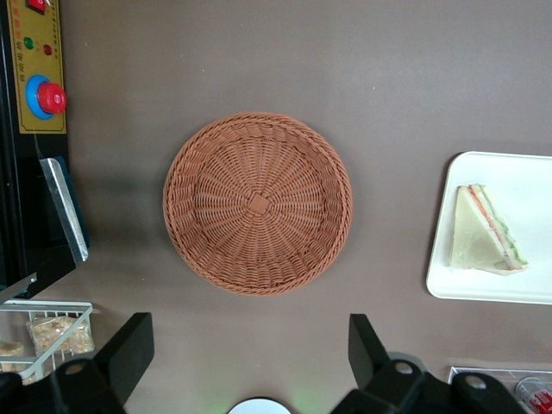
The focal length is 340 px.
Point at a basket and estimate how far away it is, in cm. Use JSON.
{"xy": [257, 197], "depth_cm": 55.0}
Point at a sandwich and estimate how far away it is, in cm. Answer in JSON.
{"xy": [484, 243], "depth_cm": 51.4}
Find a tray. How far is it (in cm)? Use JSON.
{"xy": [518, 180], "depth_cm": 55.2}
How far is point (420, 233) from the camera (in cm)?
58.2
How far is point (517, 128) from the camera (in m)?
0.532
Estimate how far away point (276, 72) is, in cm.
51.3
